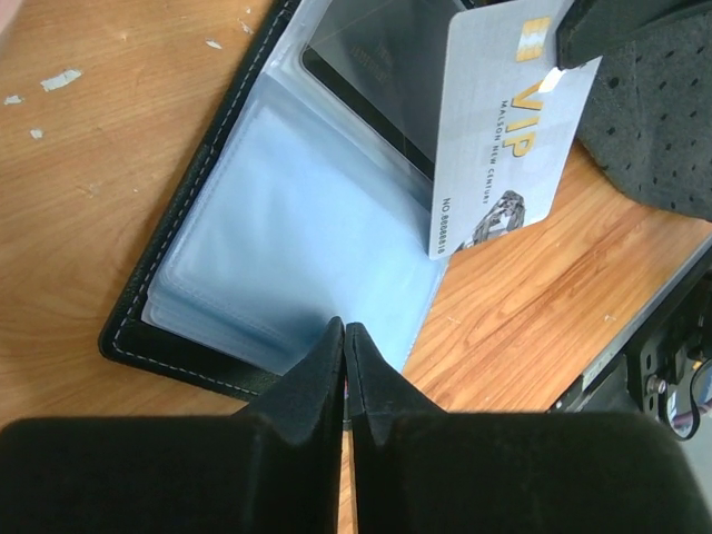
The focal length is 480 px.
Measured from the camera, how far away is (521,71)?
0.135 m

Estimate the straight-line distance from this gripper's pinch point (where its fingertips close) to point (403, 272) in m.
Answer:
0.033

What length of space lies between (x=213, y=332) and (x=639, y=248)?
0.275 metres

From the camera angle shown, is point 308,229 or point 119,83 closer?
point 119,83

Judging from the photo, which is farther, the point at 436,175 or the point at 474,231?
the point at 474,231

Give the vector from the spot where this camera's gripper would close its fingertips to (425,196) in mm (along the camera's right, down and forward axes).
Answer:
(27, -45, 20)

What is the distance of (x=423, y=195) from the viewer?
0.550ft

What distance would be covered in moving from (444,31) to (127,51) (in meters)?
0.101

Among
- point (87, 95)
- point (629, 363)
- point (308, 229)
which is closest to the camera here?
point (87, 95)

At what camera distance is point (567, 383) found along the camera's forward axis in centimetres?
26.9

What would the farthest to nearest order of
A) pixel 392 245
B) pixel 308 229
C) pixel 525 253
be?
pixel 525 253, pixel 392 245, pixel 308 229

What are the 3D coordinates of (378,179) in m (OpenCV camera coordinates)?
(0.007, -0.028, 0.155)

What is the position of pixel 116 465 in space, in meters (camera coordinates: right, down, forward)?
(-0.016, 0.013, 0.032)

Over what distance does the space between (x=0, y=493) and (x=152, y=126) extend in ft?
0.346

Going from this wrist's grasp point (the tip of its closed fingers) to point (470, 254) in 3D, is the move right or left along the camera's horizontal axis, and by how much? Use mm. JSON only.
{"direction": "right", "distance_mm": 50}

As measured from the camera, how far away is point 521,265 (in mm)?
224

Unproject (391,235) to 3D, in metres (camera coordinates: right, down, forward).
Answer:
(0.012, -0.011, 0.162)

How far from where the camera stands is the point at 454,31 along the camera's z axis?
4.67 inches

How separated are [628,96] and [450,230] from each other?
108mm

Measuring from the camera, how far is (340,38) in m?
0.139

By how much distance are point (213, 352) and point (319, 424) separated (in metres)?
0.064

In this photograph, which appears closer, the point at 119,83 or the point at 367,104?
the point at 119,83

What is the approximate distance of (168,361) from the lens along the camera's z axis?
12.4cm

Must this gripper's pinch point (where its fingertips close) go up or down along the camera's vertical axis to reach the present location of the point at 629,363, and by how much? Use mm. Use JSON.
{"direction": "down", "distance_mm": 43}

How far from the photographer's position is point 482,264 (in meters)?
0.206

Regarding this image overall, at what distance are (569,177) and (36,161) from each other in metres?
0.222

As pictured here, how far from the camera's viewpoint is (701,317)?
0.337 metres
